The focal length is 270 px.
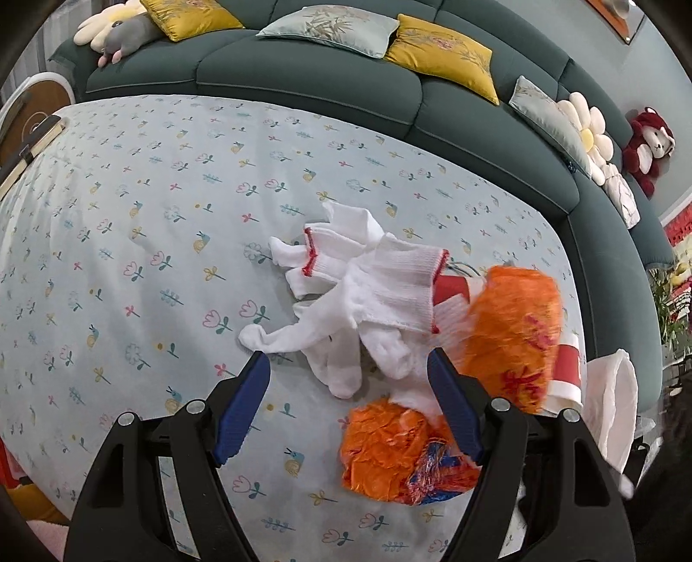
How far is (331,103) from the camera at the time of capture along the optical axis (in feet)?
1.998

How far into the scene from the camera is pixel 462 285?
0.191 meters

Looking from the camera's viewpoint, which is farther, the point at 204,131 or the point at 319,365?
the point at 204,131

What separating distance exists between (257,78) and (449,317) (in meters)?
0.781

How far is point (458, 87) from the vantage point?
25.99 inches

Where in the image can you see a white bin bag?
[614,407]

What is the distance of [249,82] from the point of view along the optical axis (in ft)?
1.849

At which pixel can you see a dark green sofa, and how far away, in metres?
(303, 74), 0.558 metres

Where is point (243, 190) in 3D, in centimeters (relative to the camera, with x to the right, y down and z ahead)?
(-10.3, -9.0, 24.0)

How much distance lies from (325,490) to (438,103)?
33.76 inches

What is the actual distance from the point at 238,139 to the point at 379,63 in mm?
637

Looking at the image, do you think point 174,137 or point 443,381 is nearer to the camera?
point 443,381

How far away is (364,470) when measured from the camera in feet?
0.474

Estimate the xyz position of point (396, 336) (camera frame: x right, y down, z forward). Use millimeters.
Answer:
(31, 35, 163)

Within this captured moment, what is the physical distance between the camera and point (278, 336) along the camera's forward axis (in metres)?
0.178

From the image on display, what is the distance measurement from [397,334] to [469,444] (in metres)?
0.099

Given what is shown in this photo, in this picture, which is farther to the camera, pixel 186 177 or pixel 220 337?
pixel 186 177

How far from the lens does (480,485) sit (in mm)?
44

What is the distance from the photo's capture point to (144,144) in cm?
23.9

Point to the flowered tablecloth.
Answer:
(130,216)
